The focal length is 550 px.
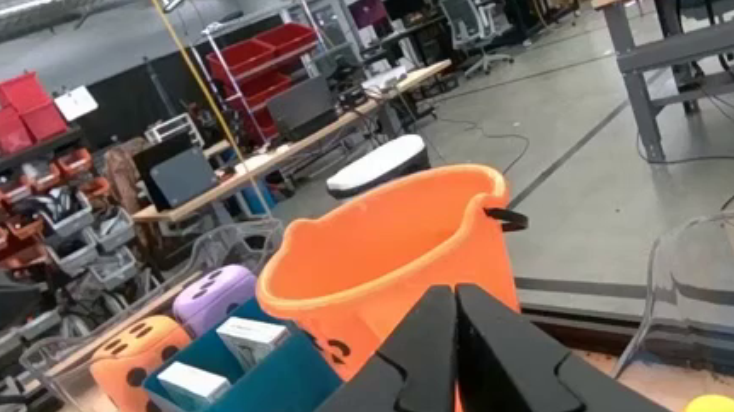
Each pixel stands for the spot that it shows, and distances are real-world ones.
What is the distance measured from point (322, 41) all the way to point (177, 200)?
3289 millimetres

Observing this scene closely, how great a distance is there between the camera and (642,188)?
2.434 meters

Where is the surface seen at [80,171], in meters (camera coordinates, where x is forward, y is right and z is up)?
(2.254, -1.140, 0.139)

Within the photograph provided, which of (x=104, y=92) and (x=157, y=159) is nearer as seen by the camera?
(x=157, y=159)

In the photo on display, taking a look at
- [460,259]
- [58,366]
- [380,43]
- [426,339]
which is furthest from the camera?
[380,43]

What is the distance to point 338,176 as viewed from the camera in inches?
95.09

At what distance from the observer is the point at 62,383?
20.33 inches

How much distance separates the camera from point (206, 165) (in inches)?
97.00

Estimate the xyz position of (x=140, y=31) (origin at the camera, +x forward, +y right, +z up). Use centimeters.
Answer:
(494.6, -198.3, 153.4)

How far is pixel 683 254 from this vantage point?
0.278m

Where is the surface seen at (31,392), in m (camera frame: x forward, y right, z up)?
(0.699, -0.417, -0.232)

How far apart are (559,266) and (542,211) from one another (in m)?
0.566

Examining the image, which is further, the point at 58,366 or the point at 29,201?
the point at 29,201

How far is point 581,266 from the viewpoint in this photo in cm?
208.9

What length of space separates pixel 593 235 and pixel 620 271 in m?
0.330

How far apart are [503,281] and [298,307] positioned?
11.7 cm

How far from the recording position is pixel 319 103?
2.840 m

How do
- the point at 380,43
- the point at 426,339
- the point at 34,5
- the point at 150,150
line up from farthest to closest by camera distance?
1. the point at 380,43
2. the point at 34,5
3. the point at 150,150
4. the point at 426,339

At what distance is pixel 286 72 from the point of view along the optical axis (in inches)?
205.18

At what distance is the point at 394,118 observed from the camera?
3162 millimetres

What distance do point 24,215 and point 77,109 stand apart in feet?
9.433

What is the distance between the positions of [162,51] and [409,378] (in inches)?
215.25

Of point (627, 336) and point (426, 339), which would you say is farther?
point (627, 336)
